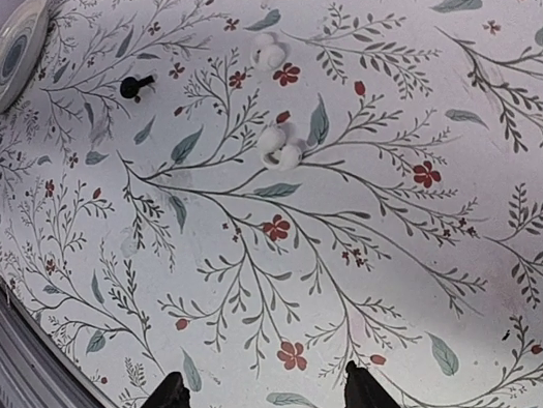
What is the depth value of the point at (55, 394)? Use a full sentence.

The distance between the lens and the point at (55, 394) is 26.9 cm.

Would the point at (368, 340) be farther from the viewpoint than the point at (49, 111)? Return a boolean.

False

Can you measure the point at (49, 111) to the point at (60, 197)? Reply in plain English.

Straight-line distance, the point at (49, 111) to the point at (60, 197): 11.1 cm.

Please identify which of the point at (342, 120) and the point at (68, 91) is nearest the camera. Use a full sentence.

The nearer to the camera, of the point at (342, 120) and the point at (68, 91), is the point at (342, 120).

